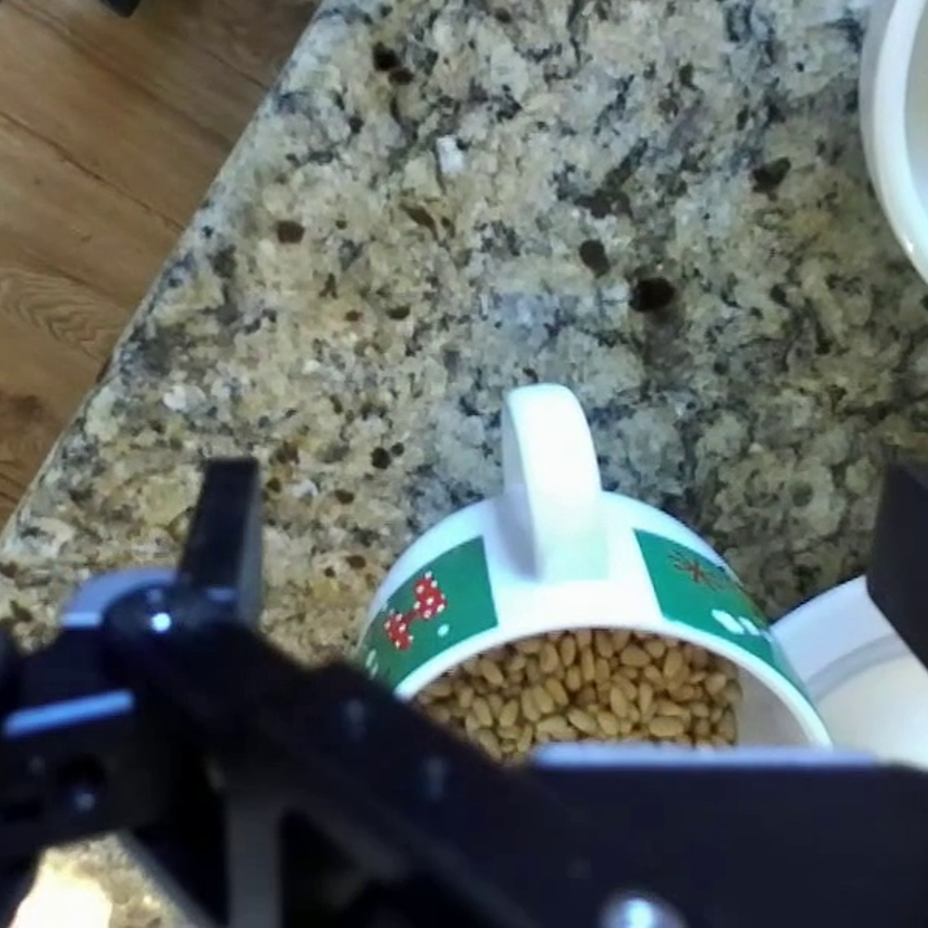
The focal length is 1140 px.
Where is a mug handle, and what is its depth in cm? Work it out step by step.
Pixel: (552, 484)
Edge pixels: (545, 384), (559, 580)
Size in the image = √((559 - 545)² + (580 - 384)²) = 196 px
Physical size ≈ 4.9 cm
Depth = focal length · physical size / size in the image = 1140 · 4.9 / 196 = 28.5 cm
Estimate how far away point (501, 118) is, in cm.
30.1
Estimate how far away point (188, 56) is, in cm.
113.3
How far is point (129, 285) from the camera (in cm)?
122.3
